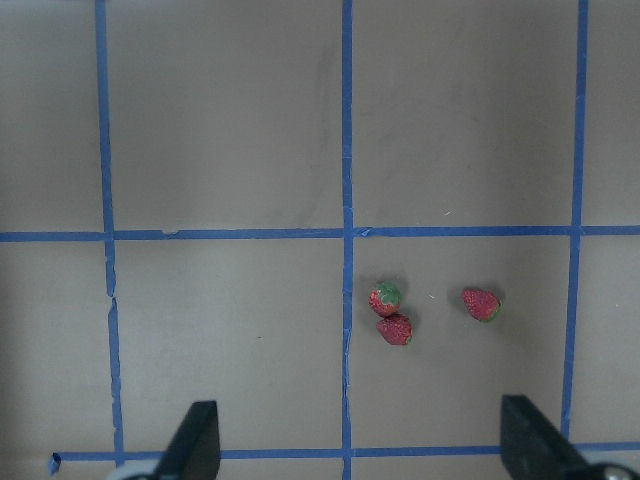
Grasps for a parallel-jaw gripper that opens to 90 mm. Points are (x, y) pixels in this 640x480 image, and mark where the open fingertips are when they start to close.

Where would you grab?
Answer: [[362, 321], [411, 302]]

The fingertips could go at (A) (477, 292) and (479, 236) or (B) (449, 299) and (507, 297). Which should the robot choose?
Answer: B

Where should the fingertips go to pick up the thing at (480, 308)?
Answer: [[464, 323], [492, 282]]

